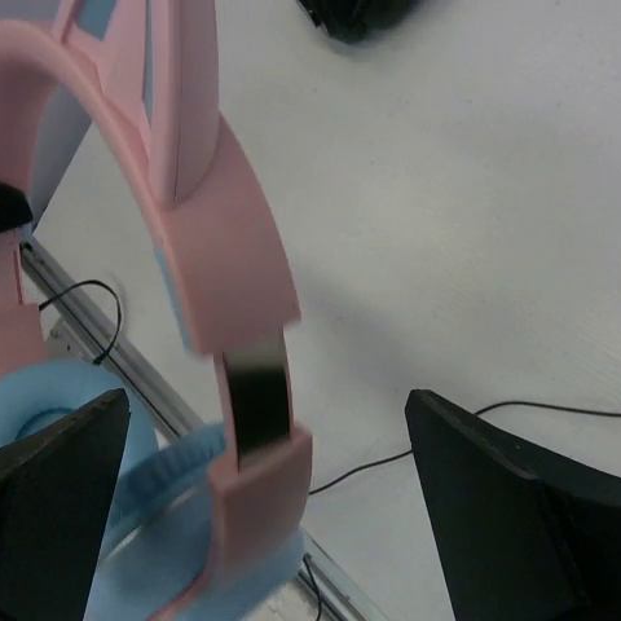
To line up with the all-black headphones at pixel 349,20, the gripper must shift right.
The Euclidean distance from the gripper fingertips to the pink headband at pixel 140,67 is 9.0 cm.
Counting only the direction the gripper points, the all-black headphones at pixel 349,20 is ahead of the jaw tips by 37.8 cm.
